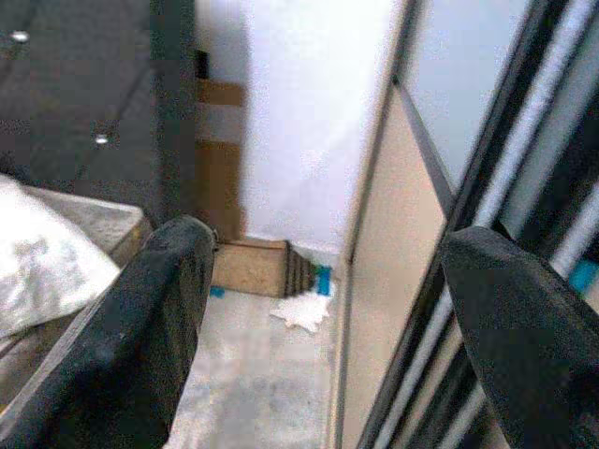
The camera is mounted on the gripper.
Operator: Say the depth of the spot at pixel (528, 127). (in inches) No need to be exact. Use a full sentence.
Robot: The spot at pixel (528, 127) appears at a camera distance of 10 inches.
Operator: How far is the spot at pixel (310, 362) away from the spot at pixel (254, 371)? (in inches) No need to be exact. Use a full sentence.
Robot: Between the spot at pixel (310, 362) and the spot at pixel (254, 371), the distance is 6 inches.
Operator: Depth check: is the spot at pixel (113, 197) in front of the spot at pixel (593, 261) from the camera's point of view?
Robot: no
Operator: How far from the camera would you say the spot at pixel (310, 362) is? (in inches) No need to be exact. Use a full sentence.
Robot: The spot at pixel (310, 362) is at a depth of 42 inches.
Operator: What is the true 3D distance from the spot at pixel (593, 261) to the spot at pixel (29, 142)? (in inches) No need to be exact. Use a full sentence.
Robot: Measured in 3D, the distance from the spot at pixel (593, 261) to the spot at pixel (29, 142) is 41 inches.
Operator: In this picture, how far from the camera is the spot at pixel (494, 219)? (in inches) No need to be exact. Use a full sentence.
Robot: The spot at pixel (494, 219) appears at a camera distance of 11 inches.
